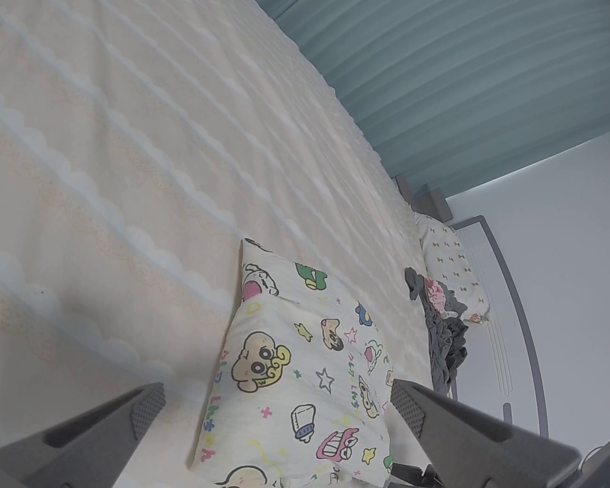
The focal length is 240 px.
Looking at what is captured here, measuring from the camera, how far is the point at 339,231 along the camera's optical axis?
452mm

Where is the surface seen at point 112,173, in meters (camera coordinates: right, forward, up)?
(-0.146, 0.150, 0.059)

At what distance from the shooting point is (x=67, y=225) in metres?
0.112

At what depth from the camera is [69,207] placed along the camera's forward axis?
116 mm

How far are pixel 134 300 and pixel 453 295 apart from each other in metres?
1.276

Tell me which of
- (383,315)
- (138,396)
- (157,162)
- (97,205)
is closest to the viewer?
(138,396)

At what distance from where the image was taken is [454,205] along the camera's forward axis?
174.8 centimetres

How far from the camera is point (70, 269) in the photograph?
0.106 metres

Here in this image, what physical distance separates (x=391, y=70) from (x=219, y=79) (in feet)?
4.237

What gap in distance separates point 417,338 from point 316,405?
65.1 cm

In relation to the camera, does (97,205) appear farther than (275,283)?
No

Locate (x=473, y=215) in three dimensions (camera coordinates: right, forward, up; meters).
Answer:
(1.225, 1.588, 0.227)

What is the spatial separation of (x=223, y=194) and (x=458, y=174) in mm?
2012

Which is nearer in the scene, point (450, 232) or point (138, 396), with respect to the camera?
point (138, 396)

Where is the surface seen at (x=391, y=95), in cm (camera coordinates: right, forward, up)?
(52.4, 129.9, 88.1)

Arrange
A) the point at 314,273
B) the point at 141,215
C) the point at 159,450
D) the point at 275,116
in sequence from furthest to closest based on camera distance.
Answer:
the point at 275,116 → the point at 314,273 → the point at 141,215 → the point at 159,450

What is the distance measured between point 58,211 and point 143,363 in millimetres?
116

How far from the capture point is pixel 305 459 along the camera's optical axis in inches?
5.42

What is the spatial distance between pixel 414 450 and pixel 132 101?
67.6 cm

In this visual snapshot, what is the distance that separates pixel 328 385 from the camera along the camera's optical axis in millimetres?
183

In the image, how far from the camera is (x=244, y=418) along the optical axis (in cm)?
13.1

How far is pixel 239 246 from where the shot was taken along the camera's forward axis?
23.7cm

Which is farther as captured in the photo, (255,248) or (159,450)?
(255,248)
